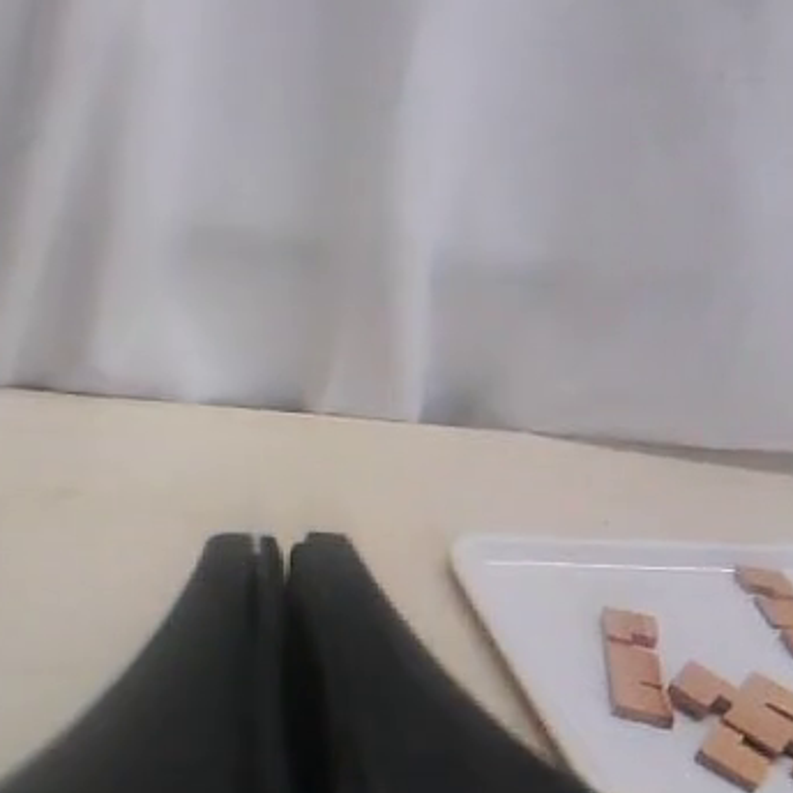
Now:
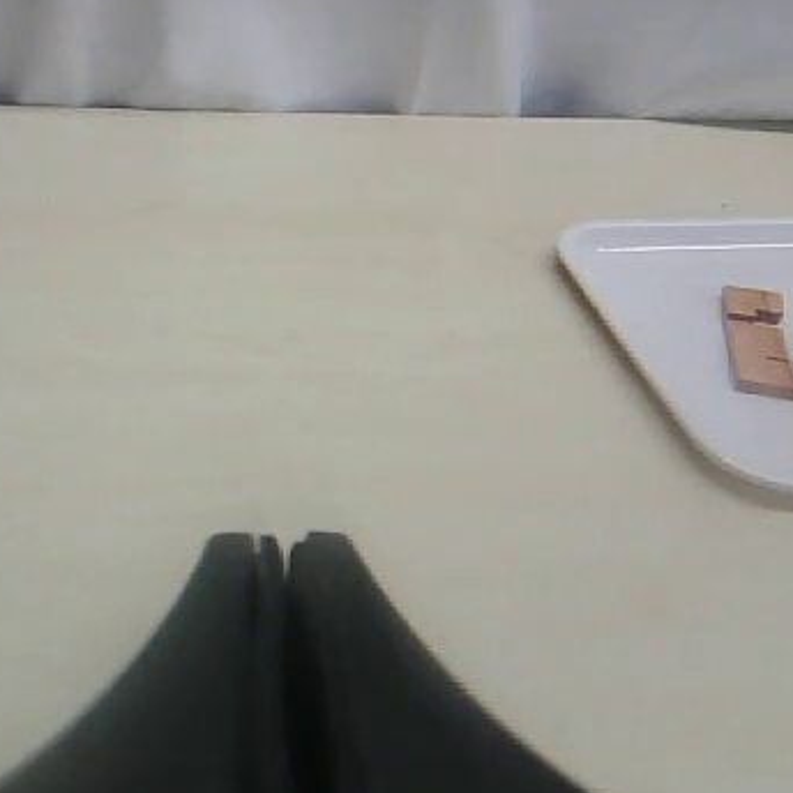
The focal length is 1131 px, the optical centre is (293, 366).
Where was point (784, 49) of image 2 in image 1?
[658, 381]
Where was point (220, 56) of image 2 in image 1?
[143, 349]
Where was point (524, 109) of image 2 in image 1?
[424, 417]
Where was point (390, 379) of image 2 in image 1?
hidden
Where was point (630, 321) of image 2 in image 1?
[515, 637]
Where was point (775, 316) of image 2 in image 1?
[650, 641]
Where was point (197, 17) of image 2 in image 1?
[124, 313]
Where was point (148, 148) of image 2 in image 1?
[66, 432]
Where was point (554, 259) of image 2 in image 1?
[446, 568]
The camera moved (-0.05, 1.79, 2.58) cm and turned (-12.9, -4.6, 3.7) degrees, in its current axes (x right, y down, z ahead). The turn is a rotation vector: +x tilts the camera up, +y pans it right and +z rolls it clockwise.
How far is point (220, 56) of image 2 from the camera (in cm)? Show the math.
Same point in image 1: (143, 349)
Lens distortion: small
Without the rotation = (143, 349) rotated by (12.9, 4.6, -3.7) degrees = (223, 97)
Disparity in y = 97 − 56 = 41 px
Pixels from centre = 97 − 366 = -269 px
Depth = (focal length × move down − pixels from centre × move ahead) ÷ disparity = (1131 × 1.79 − (-269) × 2.58) ÷ 41 = (2024.49 − (-694.02)) ÷ 41 = 2718.51 ÷ 41 = 66.3 cm
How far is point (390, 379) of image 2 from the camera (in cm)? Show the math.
Same point in image 1: hidden, so can't triangulate
Estimated depth ≈ 46.0 cm
